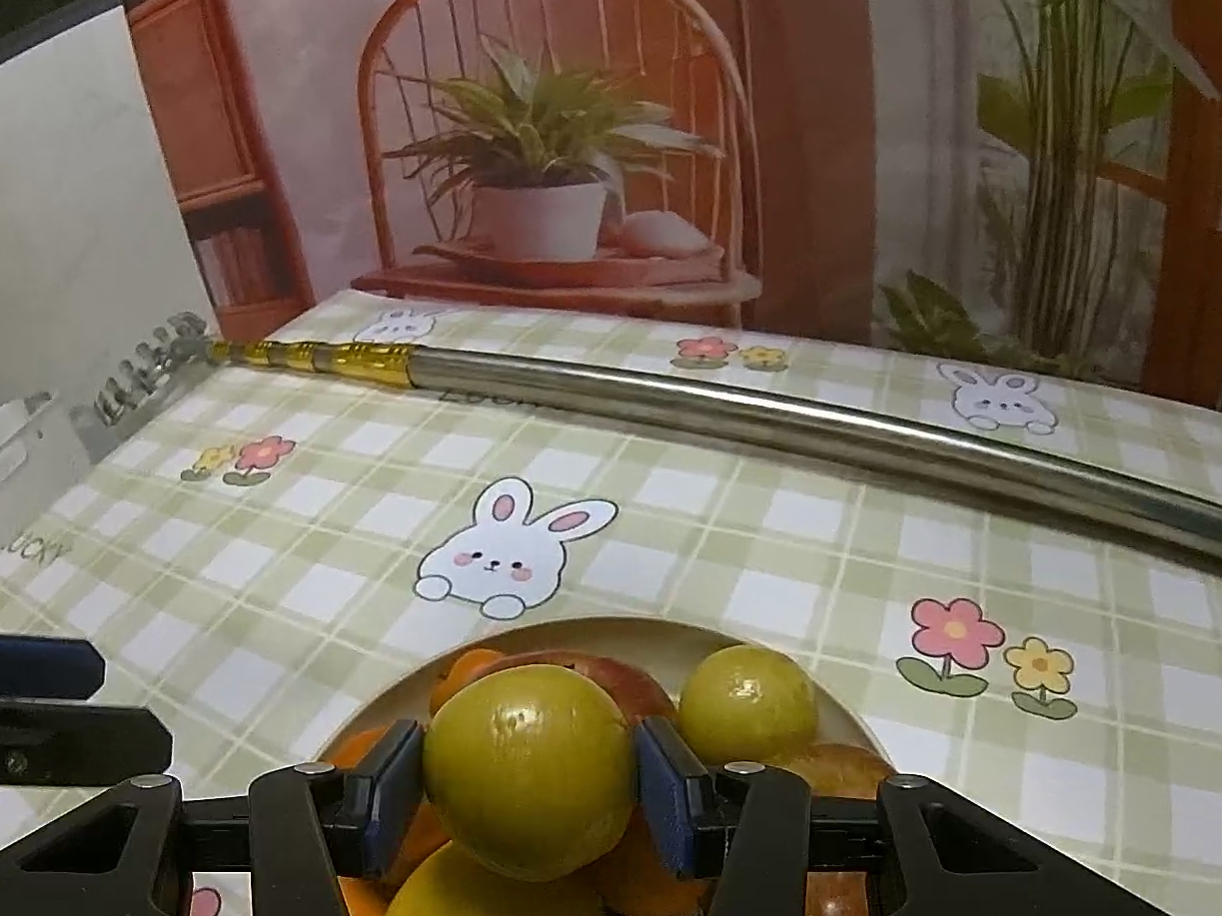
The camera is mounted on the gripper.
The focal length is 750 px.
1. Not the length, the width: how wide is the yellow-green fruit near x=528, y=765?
0.039 metres.
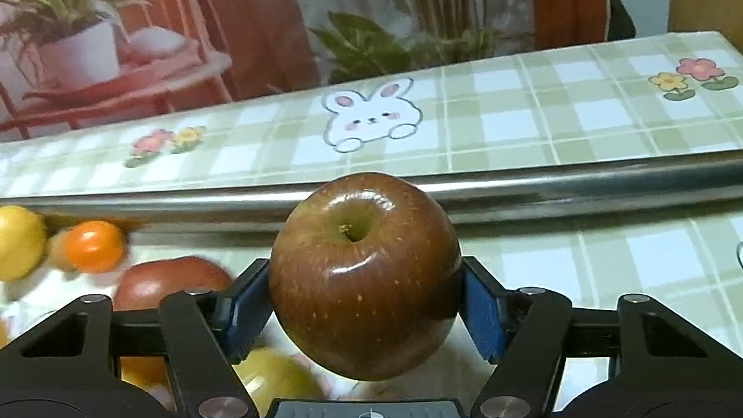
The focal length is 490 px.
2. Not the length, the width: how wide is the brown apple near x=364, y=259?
0.053 metres.
